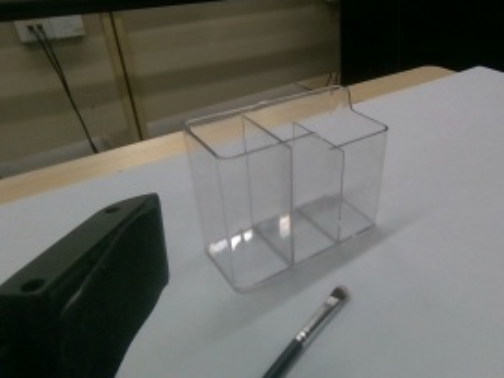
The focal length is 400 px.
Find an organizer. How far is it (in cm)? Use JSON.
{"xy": [288, 152], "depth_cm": 23.2}
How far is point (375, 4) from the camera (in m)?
1.433
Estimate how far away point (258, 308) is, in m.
0.252
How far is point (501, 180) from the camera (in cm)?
38.2
